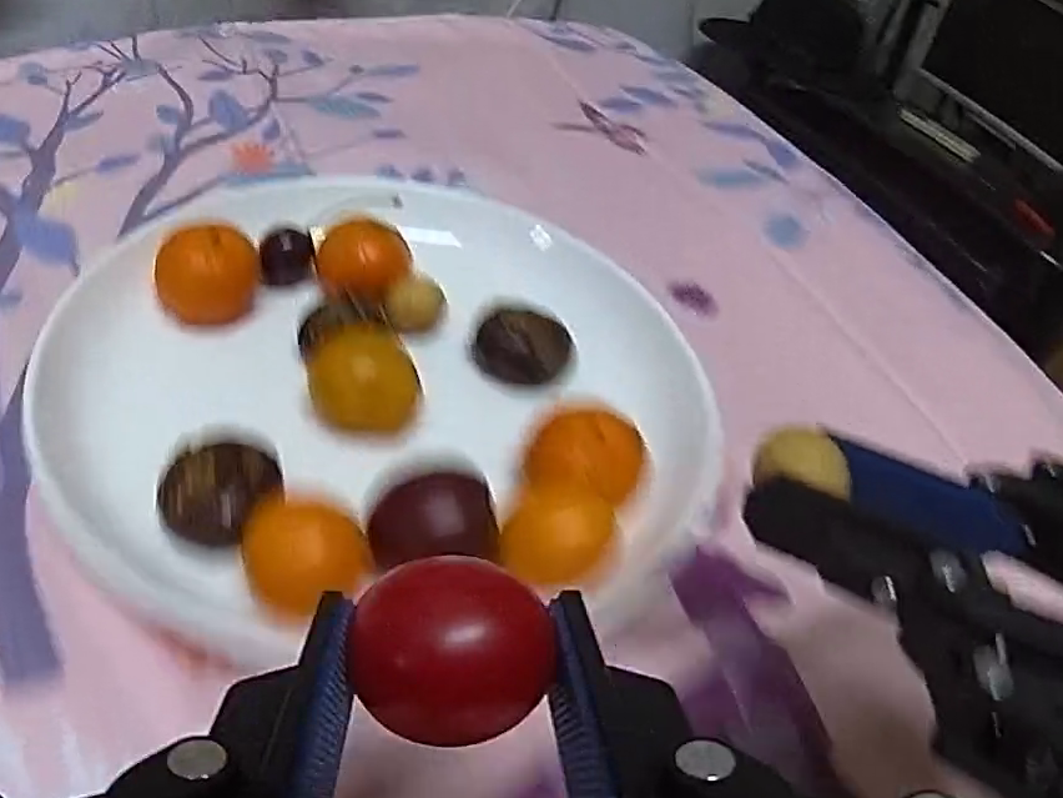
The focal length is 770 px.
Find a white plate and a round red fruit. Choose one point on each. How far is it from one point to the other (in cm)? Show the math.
White plate: at (84, 381), depth ≈ 26.4 cm
Round red fruit: at (452, 652), depth ≈ 10.3 cm
Gap across the image ≈ 14.4 cm
Depth gap = 26.4 - 10.3 = 16.1 cm
Distance = √(gap across the image² + depth gap²) = √(14.4² + 16.1²) = 21.6 cm
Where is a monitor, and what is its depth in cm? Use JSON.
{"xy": [1032, 69], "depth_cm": 98.6}
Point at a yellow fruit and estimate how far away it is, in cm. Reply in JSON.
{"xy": [361, 381], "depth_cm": 26.6}
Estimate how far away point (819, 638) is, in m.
0.254
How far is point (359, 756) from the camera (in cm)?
20.5
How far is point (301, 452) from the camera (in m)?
0.275
